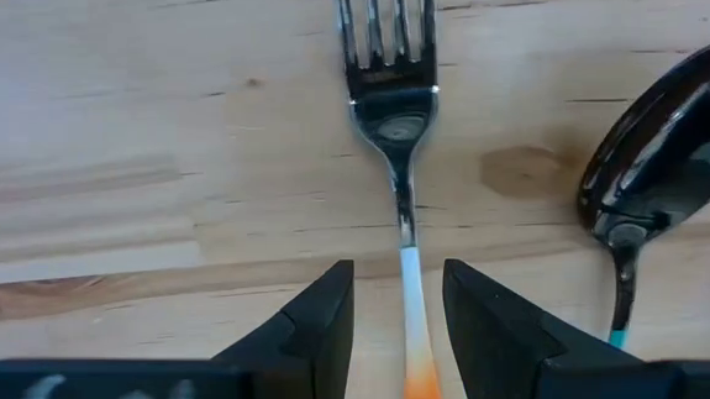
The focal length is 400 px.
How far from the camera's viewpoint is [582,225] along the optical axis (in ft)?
0.418

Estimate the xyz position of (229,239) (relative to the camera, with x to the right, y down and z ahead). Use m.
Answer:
(-0.042, 0.013, 0.135)

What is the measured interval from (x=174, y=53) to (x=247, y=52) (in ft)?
0.068

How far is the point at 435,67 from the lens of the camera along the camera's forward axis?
11.3 centimetres

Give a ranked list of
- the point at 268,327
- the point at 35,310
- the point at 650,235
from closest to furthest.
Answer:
the point at 268,327, the point at 650,235, the point at 35,310

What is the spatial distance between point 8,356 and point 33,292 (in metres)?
0.035

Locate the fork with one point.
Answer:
(400,219)

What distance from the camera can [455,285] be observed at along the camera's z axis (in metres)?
0.093

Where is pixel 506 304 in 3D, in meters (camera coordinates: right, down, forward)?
(0.030, 0.021, 0.077)

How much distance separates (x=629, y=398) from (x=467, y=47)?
0.313 ft

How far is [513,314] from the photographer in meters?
0.073

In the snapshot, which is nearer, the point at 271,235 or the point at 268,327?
the point at 268,327

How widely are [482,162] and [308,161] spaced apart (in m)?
0.054

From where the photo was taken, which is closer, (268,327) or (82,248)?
(268,327)

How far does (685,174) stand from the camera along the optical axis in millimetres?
100

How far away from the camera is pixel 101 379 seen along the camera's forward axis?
0.116 feet

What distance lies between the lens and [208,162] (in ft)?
0.412

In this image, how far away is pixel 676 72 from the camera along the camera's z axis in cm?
8.9
